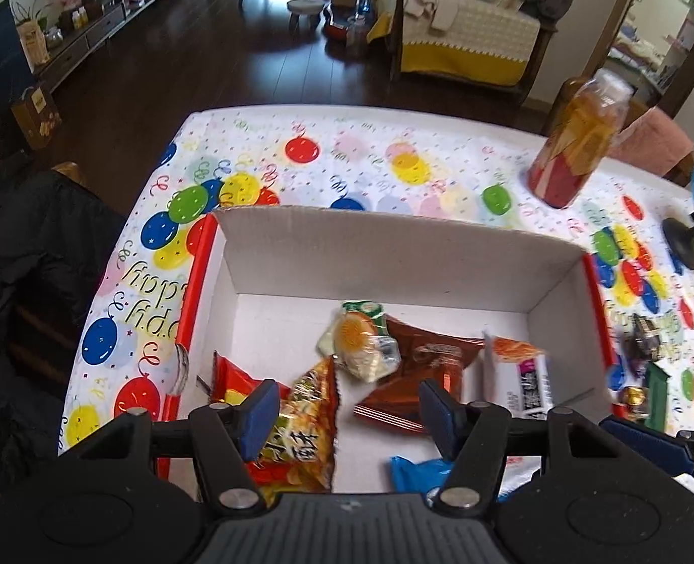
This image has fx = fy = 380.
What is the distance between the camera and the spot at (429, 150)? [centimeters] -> 44.5
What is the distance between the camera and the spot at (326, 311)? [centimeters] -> 32.1
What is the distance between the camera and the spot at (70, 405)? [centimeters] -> 25.1
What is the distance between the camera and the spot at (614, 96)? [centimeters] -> 28.9
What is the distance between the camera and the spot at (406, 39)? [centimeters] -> 153.0
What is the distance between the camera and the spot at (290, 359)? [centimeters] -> 29.8
